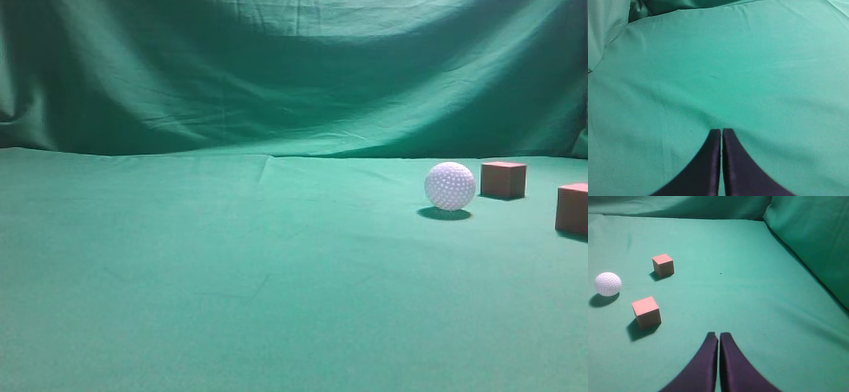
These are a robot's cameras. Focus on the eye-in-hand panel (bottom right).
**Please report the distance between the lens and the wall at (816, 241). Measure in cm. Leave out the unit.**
41.3

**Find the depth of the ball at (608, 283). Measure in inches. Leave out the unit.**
12.4

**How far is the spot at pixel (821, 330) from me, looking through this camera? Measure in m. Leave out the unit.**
0.303

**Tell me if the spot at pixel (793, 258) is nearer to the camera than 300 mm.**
Nope.

